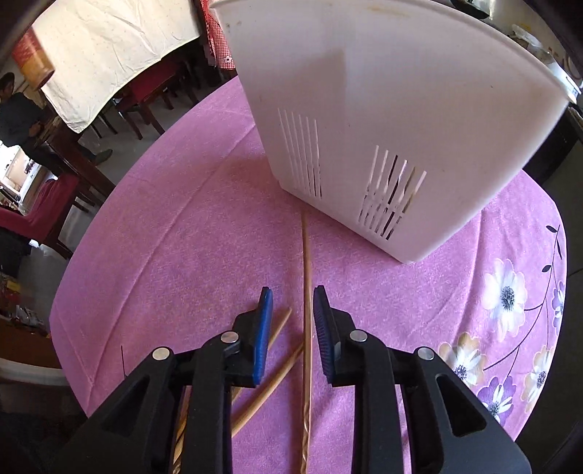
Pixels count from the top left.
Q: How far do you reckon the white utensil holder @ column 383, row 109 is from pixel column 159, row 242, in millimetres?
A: about 211 mm
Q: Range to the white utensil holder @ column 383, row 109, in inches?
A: about 2.5 in
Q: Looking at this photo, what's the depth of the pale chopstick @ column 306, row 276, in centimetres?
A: about 16.1 cm
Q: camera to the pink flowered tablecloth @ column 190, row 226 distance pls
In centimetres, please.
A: about 19.4 cm
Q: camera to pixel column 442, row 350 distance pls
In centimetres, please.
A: about 12.4 cm
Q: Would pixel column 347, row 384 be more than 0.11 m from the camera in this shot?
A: no
